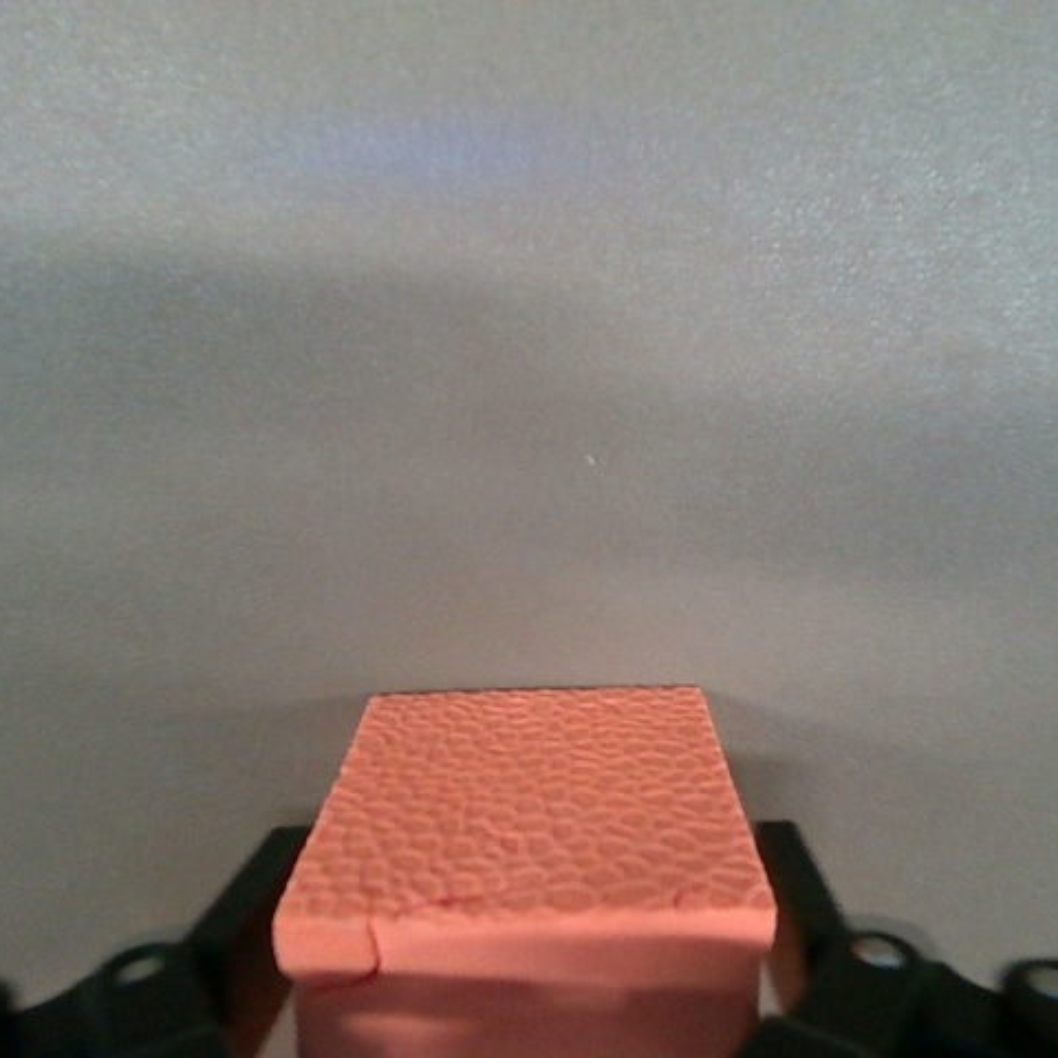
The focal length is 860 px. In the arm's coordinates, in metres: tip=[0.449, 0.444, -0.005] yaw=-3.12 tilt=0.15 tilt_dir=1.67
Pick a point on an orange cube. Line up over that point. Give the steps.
Orange cube: pixel (534, 849)
Going straight down, the gripper lands at: (537, 843)
Error right in the picture ≈ 0.002 m
Error up in the picture ≈ 0.032 m
Picture right, in the arm's axes = (cos(yaw), sin(yaw)) = (cos(-3.12), sin(-3.12)) = (-1.000, -0.022)
Picture up, in the arm's axes = (-sin(yaw), cos(yaw)) = (0.022, -1.000)
Move = error right × picture right + error up × picture up = 0.002 × (-1.000, -0.022) + 0.032 × (0.022, -1.000) = (-0.001, -0.032) m
Goal = tip + move = (0.449, 0.444) + (-0.001, -0.032) = (0.448, 0.412) m
Distance to move = √((-0.001)² + (-0.032)²) = 0.032 m
Lined up to begin with (within 0.02 m)? 0.032 ≥ 0.02, so no
